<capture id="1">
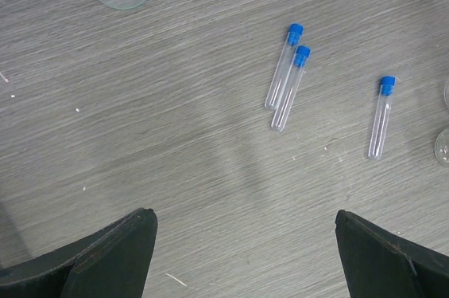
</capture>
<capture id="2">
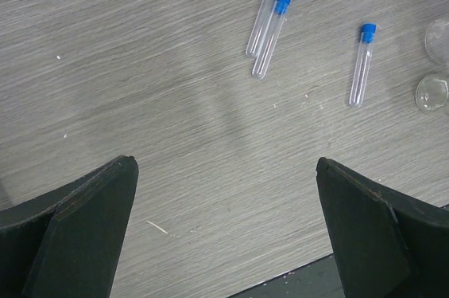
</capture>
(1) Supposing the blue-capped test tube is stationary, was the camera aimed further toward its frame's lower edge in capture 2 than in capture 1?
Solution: yes
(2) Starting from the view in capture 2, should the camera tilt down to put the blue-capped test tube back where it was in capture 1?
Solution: no
